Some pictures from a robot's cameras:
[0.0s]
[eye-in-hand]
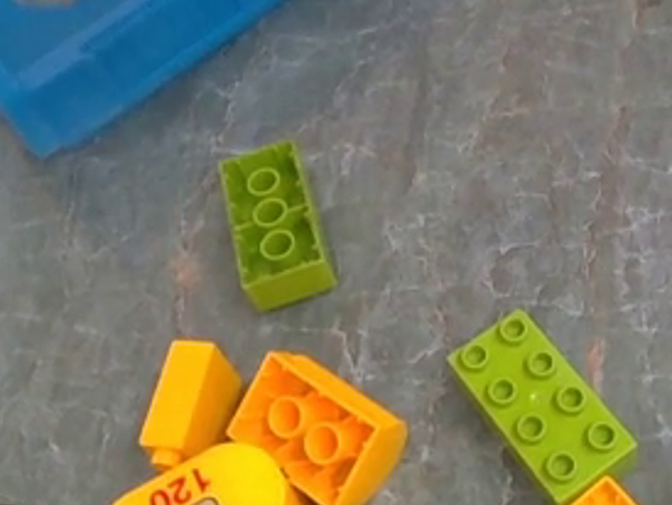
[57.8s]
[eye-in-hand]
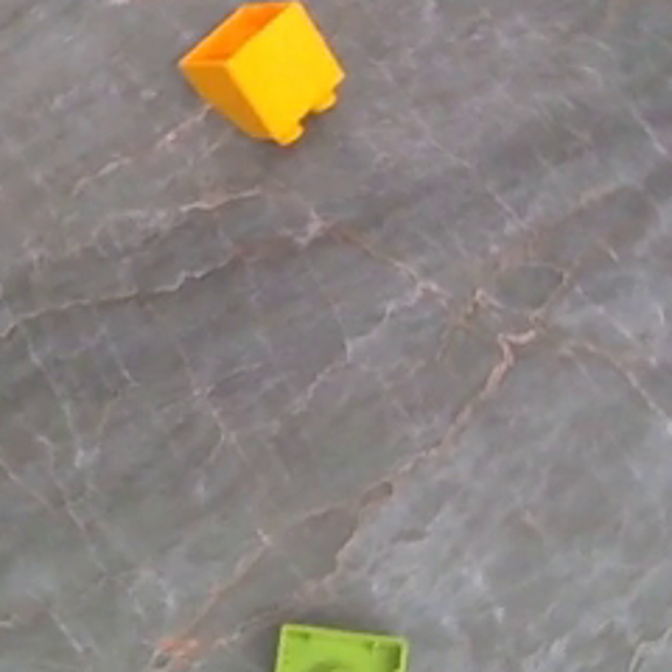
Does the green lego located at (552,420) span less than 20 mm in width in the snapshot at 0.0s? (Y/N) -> N
